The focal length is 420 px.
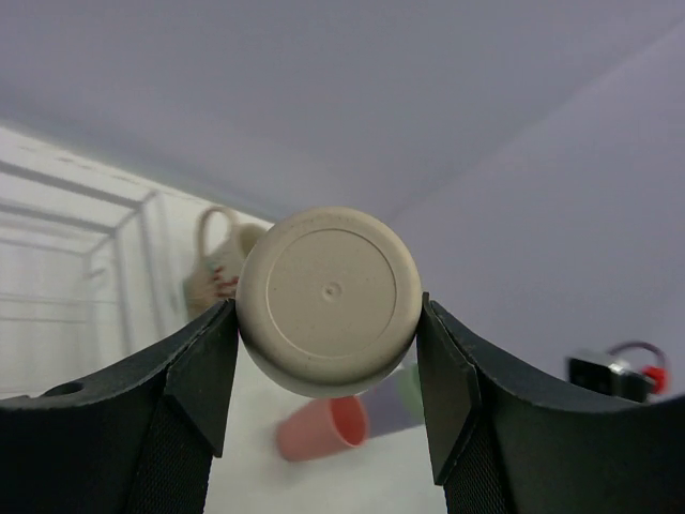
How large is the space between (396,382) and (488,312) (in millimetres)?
396

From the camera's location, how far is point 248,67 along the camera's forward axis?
564 mm

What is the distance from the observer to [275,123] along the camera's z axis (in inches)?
26.30

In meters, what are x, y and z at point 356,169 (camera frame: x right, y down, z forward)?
(0.016, -0.184, 0.850)

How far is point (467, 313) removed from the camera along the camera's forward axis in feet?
3.106

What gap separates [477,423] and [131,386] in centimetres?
6.4

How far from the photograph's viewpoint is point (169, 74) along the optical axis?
53.4 centimetres

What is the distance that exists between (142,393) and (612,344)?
0.889 meters

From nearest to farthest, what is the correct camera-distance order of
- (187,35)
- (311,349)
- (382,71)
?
(311,349) → (187,35) → (382,71)

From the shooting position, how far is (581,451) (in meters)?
0.045

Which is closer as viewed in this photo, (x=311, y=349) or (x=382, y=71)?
(x=311, y=349)

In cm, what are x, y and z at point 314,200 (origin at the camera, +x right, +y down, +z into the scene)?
(-7.5, -12.7, 89.4)

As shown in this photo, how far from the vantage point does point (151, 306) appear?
0.506m

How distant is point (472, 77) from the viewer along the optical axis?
73.4 centimetres

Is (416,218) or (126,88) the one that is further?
(416,218)

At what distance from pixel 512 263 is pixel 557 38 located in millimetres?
439

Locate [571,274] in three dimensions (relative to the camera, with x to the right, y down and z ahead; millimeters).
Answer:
(450, 29, 841)

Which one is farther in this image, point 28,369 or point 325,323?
point 28,369

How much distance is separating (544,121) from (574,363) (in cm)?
72.6

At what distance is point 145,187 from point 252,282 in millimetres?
556

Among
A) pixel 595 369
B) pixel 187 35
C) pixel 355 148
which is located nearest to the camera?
pixel 595 369

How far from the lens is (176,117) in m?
0.592

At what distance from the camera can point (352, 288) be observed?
0.426 feet
